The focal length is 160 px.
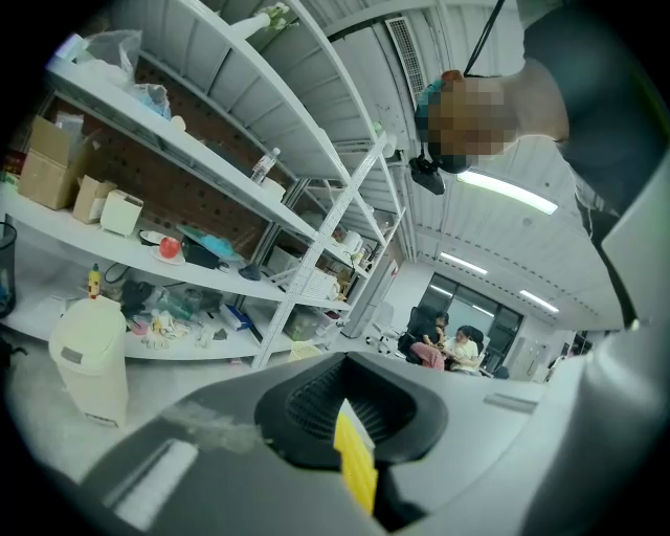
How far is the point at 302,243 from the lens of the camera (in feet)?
5.252

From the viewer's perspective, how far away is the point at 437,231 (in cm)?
335.5

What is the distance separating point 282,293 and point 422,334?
1888 mm

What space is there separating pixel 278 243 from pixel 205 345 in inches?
40.72

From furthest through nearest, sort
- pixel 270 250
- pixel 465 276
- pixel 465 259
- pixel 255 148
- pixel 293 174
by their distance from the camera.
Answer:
pixel 465 276
pixel 465 259
pixel 270 250
pixel 293 174
pixel 255 148

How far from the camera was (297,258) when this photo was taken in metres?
1.255

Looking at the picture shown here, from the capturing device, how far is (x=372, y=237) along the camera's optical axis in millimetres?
1776

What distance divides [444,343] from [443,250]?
289.6cm

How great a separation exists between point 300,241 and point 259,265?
494 millimetres

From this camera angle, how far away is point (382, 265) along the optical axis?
2.540 metres

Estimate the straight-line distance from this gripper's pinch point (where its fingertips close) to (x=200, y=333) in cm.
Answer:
99.3

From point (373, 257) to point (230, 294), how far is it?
178.6 cm

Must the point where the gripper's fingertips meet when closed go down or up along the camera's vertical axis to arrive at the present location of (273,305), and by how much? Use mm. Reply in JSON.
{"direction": "down", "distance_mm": 299}

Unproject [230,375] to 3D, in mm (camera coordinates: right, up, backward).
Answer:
(-674, -634, -758)

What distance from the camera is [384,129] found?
4.536 feet

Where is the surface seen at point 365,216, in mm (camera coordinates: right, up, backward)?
(211, 466, -1253)

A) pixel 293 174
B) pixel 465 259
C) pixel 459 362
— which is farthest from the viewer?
pixel 465 259

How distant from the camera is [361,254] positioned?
160.6 cm

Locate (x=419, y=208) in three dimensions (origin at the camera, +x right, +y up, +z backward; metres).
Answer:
(1.649, 1.336, -2.976)

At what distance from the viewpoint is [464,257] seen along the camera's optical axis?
3383 mm

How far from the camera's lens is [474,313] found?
3992 millimetres

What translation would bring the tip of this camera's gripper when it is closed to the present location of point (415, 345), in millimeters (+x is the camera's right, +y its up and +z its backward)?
(927, -867, -1662)

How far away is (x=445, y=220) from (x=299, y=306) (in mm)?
3174

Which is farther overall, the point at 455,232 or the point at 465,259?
the point at 465,259

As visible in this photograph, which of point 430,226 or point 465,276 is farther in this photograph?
point 465,276

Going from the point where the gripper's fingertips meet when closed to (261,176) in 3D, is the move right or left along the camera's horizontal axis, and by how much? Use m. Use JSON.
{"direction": "left", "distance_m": 0.366}

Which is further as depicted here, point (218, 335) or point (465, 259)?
point (465, 259)
